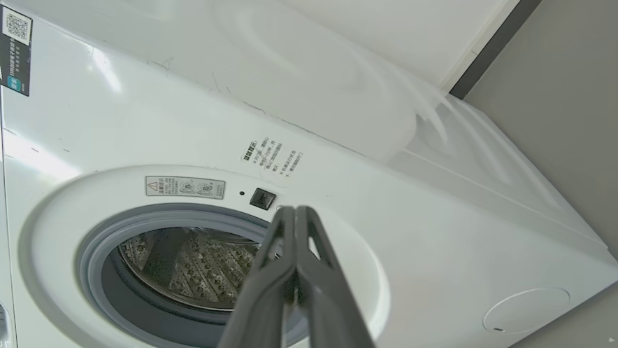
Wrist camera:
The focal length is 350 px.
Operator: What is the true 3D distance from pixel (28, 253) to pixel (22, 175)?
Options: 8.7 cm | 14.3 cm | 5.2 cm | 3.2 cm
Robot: 14.3 cm
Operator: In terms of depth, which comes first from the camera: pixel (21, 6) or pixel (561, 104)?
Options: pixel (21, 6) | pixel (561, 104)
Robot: pixel (21, 6)
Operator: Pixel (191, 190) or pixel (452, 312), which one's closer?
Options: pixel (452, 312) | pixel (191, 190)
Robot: pixel (191, 190)
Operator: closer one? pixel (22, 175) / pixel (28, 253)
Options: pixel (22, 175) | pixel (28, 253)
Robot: pixel (22, 175)
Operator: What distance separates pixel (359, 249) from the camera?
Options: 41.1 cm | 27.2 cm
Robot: 41.1 cm
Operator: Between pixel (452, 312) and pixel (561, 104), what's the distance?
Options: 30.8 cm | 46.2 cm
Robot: 46.2 cm
